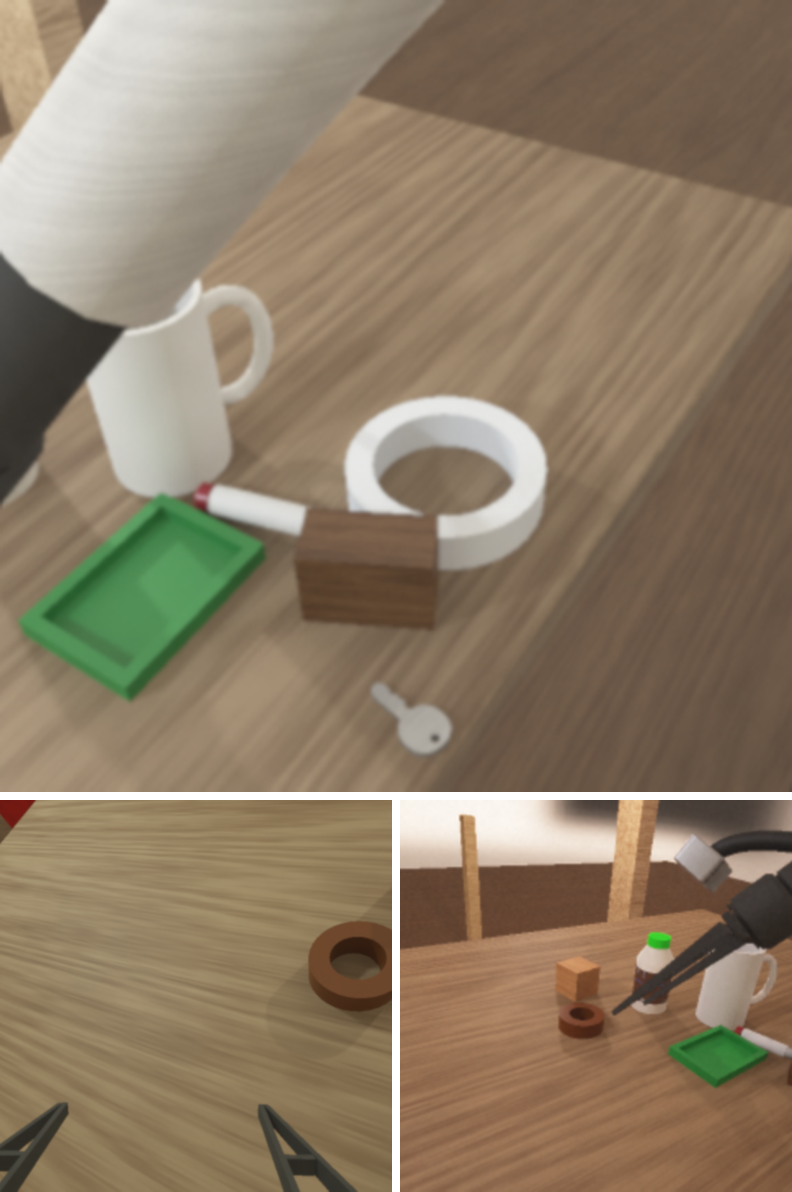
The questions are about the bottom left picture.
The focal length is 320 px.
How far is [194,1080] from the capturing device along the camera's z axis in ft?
0.718

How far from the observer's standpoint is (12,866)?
16.61 inches

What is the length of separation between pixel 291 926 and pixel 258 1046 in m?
0.101

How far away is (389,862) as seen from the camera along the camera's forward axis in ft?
0.840

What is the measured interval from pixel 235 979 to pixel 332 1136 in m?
0.120

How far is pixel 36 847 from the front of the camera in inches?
16.75

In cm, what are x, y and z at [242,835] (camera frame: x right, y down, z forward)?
(4.5, -15.7, 32.0)

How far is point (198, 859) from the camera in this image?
1.054 feet

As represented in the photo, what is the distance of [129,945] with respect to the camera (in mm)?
294

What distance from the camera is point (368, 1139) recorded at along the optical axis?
17.7 cm

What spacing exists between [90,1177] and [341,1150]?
153mm

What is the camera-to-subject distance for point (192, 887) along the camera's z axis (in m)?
0.306

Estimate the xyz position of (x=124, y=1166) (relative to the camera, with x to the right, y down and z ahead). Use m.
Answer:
(-0.045, 0.108, 0.205)

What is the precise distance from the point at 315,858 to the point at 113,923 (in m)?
0.190

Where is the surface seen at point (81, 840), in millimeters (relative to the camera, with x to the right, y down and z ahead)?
(-144, -195, 402)

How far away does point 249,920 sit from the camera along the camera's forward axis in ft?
0.880
